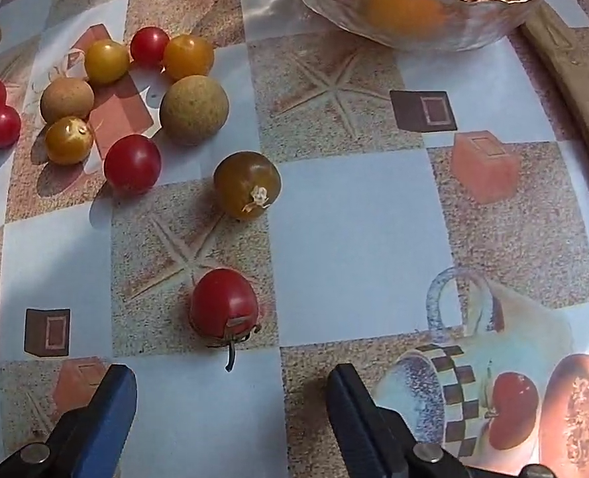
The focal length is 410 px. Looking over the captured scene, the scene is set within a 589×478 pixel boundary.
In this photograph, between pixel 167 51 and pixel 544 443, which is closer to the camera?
pixel 544 443

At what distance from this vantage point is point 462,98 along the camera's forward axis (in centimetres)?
15.2

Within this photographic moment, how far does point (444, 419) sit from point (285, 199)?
0.094m

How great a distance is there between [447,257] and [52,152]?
161 mm

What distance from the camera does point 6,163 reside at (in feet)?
0.553

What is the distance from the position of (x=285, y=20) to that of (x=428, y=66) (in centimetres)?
6.8

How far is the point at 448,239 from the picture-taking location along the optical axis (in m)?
0.136

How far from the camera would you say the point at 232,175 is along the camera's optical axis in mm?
129

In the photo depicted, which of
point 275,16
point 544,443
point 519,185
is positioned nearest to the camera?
point 544,443

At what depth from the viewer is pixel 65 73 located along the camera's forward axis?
18.0 cm

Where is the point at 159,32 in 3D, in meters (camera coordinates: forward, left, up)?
(0.158, 0.056, 0.094)

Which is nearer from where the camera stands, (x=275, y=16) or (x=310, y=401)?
(x=310, y=401)

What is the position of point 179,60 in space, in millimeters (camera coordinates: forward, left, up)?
(154, 45, 76)

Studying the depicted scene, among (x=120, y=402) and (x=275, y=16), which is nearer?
(x=120, y=402)

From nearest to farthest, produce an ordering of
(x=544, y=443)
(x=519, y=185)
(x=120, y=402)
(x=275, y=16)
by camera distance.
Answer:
(x=120, y=402), (x=544, y=443), (x=519, y=185), (x=275, y=16)

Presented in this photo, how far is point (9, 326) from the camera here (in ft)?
0.469

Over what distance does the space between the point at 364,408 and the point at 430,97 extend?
4.83 inches

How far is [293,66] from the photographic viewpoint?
16.3 centimetres

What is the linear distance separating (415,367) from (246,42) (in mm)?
150

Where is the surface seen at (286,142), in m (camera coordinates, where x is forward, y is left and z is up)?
(0.153, 0.002, 0.037)

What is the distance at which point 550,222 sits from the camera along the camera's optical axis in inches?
5.29

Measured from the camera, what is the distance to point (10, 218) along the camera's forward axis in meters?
0.159

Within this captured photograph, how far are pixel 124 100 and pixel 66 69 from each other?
0.053 metres
